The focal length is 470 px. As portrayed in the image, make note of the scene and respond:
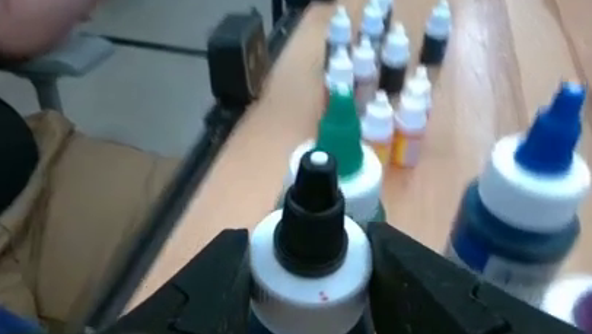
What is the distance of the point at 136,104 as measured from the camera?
174.2 cm

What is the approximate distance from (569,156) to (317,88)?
0.754ft

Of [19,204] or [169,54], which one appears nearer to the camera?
[19,204]

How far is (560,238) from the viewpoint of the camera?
0.14 meters

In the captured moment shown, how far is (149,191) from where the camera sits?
556mm

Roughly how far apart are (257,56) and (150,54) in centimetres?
186.5

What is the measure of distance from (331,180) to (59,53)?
0.70 metres

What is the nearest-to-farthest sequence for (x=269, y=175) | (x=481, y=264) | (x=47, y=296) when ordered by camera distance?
(x=481, y=264) → (x=269, y=175) → (x=47, y=296)

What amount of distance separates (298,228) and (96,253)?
48.6 centimetres

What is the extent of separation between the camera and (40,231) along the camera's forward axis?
0.52m

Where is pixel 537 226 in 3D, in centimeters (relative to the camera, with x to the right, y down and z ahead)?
(6.9, 1.7, 14.1)

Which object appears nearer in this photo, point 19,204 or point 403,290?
point 403,290

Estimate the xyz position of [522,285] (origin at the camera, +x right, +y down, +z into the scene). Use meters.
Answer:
(0.069, 0.036, 0.151)

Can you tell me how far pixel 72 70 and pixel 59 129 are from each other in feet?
0.30

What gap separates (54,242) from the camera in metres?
0.51

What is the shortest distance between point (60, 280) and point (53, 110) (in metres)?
0.28

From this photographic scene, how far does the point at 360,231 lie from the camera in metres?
0.10

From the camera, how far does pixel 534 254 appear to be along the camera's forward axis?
0.14 m

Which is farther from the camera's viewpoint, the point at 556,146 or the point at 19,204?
the point at 19,204

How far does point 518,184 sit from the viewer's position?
137mm

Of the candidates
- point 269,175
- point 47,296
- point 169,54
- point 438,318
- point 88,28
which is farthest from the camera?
point 88,28

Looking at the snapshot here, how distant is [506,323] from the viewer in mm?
65

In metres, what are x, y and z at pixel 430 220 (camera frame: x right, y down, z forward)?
(0.070, 0.028, 0.254)
